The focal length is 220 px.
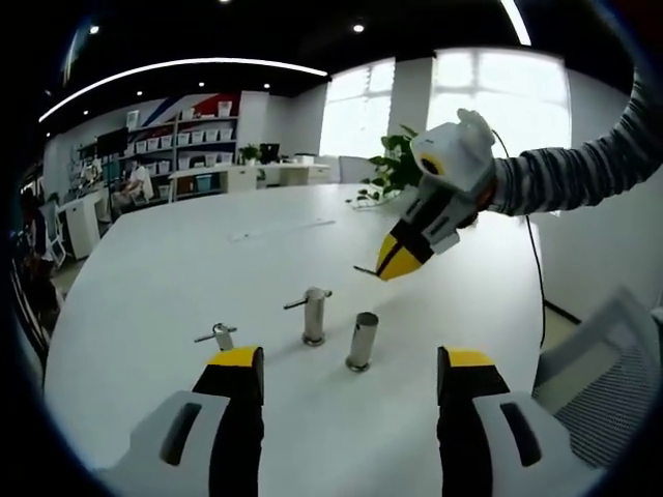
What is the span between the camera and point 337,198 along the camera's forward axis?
0.94 m

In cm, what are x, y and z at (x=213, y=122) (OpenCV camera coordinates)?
(-300.1, -297.4, 364.3)

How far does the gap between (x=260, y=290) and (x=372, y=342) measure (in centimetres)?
19.1

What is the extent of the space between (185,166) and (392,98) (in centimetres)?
425.0

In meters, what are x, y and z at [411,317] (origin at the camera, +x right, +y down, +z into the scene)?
(0.089, 0.087, 0.282)

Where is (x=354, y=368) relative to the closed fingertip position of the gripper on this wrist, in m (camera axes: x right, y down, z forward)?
(0.005, 0.056, 0.084)

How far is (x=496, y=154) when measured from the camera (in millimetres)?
1835

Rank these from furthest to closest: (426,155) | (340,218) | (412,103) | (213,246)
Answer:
1. (412,103)
2. (340,218)
3. (213,246)
4. (426,155)

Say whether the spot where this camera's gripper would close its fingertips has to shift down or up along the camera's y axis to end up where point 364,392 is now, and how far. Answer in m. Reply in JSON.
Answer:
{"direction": "down", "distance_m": 0.071}

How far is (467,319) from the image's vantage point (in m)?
0.28

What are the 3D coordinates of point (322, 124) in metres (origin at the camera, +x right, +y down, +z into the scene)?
(-0.507, -2.762, 4.099)

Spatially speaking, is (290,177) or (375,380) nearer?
(375,380)

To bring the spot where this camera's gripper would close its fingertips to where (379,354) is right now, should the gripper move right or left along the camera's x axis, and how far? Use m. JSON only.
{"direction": "right", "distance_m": 0.033}

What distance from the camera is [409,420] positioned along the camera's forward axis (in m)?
0.15

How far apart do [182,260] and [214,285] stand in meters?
0.13

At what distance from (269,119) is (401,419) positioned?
6.01 meters

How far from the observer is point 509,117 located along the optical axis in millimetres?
1555

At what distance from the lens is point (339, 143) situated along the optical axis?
12.658 ft

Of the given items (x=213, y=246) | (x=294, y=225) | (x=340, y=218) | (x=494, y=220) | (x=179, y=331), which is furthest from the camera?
(x=494, y=220)

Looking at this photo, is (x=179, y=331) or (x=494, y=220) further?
(x=494, y=220)

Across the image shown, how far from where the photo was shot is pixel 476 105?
1809 mm

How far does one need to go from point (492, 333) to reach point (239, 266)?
0.42 m

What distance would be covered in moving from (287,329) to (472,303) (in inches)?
11.50

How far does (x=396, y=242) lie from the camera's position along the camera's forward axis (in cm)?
24.2

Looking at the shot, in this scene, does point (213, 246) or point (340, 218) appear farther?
point (340, 218)

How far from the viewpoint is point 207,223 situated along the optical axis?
534 millimetres

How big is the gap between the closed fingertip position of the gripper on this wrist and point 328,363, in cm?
10.6
